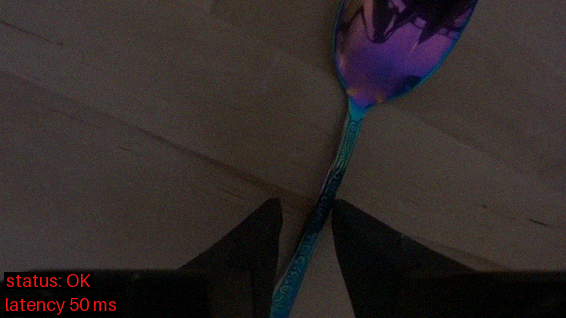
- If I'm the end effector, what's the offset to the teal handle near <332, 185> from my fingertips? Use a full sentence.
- The TCP reaches the teal handle near <332, 185> after a tool-frame translation of 0.7cm to the right, 1.3cm up and 0.7cm back.
